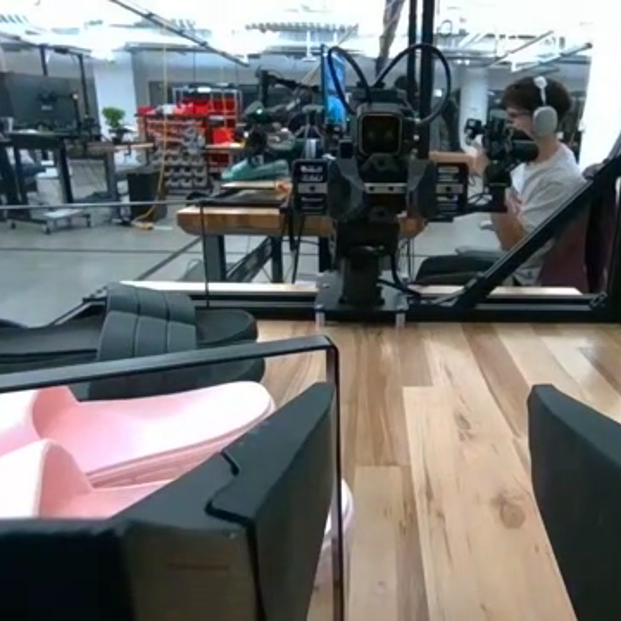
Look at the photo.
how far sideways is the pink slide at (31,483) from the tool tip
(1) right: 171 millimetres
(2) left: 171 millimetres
2
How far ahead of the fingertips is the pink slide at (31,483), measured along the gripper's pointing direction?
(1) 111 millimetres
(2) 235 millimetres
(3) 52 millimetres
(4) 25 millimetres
1
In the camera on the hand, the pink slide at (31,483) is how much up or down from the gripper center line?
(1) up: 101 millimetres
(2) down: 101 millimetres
2
